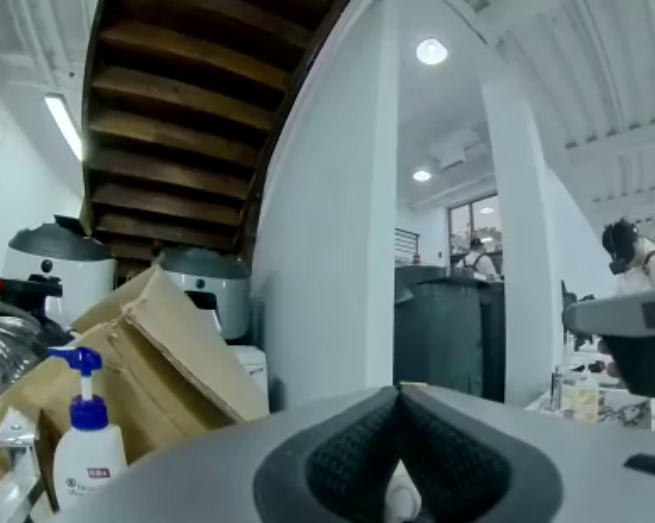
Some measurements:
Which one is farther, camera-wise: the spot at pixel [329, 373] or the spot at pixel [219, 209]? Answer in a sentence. Of the spot at pixel [329, 373] and the spot at pixel [219, 209], the camera is farther from the spot at pixel [219, 209].
